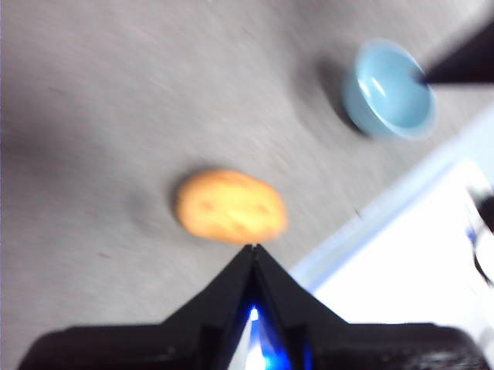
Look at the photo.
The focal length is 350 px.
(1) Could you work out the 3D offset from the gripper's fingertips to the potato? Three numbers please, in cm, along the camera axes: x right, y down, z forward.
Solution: (-2.1, -1.3, 16.6)
